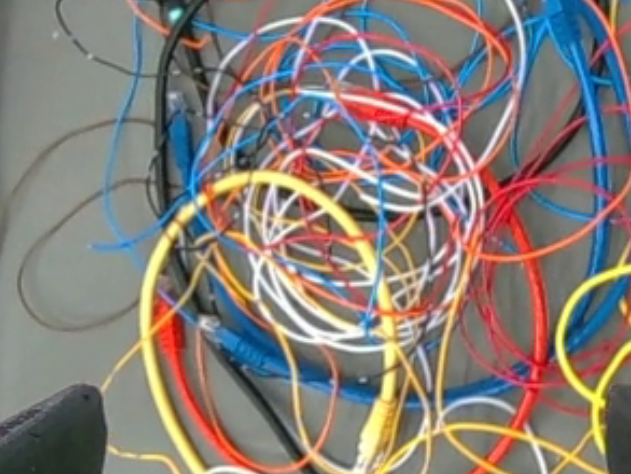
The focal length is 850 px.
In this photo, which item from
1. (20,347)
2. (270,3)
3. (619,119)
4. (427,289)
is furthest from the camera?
(20,347)

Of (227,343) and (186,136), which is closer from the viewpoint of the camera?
(227,343)

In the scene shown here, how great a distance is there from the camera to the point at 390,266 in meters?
0.414

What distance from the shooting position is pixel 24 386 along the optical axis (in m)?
0.515

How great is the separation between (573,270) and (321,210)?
0.128 m

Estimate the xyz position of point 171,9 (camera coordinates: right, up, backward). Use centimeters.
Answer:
(-8.1, 12.8, -49.3)

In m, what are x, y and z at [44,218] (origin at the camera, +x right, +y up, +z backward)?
(-0.164, 0.010, -0.527)

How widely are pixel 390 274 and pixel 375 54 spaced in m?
0.113

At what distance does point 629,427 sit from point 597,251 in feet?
0.827

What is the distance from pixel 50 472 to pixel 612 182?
0.313 metres

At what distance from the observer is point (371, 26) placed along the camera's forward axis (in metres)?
0.444

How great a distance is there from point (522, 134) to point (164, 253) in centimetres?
19.8

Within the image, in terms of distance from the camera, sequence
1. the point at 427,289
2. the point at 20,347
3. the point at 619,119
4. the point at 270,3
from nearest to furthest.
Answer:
the point at 619,119, the point at 427,289, the point at 270,3, the point at 20,347

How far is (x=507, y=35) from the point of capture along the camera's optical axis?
1.341 feet

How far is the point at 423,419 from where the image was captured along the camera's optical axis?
39.6cm

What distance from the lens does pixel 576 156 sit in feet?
1.267

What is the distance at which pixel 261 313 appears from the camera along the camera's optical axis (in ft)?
1.470

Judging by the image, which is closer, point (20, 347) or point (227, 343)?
point (227, 343)

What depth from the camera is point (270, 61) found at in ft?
1.504

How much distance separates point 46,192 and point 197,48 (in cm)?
13.1

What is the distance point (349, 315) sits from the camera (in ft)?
1.389

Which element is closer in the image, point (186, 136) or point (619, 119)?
point (619, 119)

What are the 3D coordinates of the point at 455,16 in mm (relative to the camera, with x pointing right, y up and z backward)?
(68, 105, -407)
